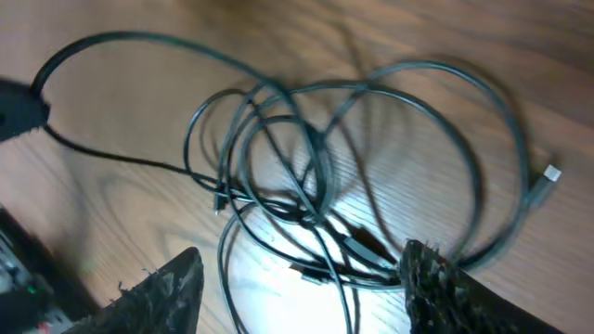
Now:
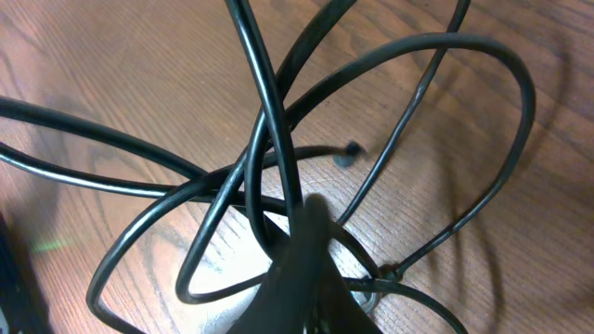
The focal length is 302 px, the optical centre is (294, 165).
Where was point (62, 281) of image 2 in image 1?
[107, 287]
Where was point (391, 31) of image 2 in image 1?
[297, 28]
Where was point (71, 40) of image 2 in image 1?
[57, 91]
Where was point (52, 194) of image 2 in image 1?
[80, 222]
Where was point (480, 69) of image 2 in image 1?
[367, 45]
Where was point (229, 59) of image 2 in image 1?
[184, 80]
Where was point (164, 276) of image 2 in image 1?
hidden
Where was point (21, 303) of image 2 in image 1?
[83, 312]
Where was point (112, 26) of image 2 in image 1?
[86, 72]
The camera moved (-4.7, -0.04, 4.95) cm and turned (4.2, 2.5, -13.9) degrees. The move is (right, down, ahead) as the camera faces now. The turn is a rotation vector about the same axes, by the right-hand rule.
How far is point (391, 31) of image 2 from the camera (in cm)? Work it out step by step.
Match in image 1: (297, 28)
Lens distortion: small
Corrected for the turn = (297, 28) rotated by (-4.2, -2.5, 13.9) degrees = (313, 57)
Shift in x = 313 − 391 = -78 px
Pixels from centre = 313 − 294 = 19 px
Depth = (focal length × move right − pixels from centre × move ahead) ÷ shift = (302 × (-4.7) − 19 × 4.95) ÷ (-78) = (-1419.4 − 94.05) ÷ (-78) = -1513.45 ÷ (-78) = 19.4 cm
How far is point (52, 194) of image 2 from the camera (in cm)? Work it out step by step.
Match in image 1: (80, 222)
Lens distortion: small
Corrected for the turn = (80, 222) rotated by (-4.2, -2.5, 13.9) degrees = (47, 190)
Shift in x = 47 − 52 = -5 px, too small to triangulate
Estimated depth ≈ 32.9 cm
